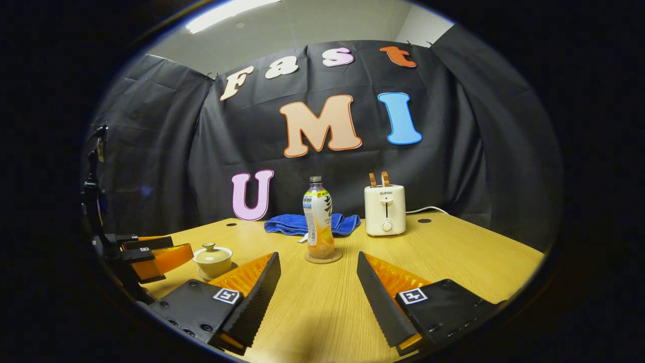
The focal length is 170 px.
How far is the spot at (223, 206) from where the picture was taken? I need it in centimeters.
Approx. 81.2cm.

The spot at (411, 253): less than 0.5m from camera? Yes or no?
Yes.

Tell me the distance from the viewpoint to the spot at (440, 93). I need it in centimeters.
Approx. 49.7cm.

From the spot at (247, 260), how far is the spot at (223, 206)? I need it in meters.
Approx. 0.652m.

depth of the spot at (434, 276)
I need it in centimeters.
Approx. 17.2cm.

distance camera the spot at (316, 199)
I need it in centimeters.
Approx. 30.9cm.

